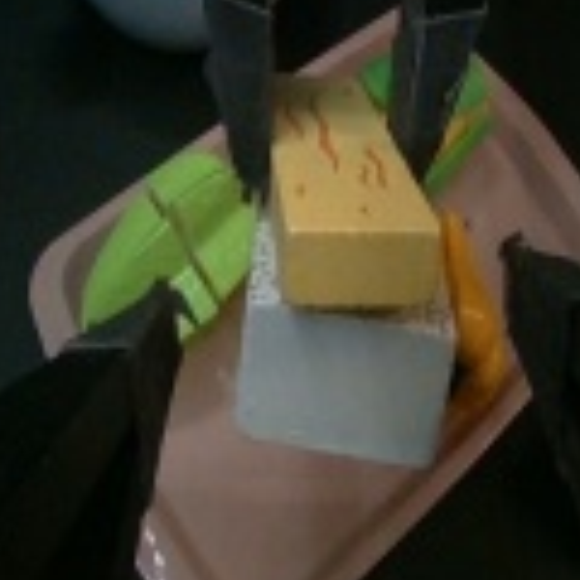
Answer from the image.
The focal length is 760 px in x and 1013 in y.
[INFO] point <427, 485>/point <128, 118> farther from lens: Point <128, 118>.
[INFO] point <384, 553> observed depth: 26.2 cm.
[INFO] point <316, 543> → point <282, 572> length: 1.4 cm.
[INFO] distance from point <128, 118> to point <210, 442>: 12.4 cm.
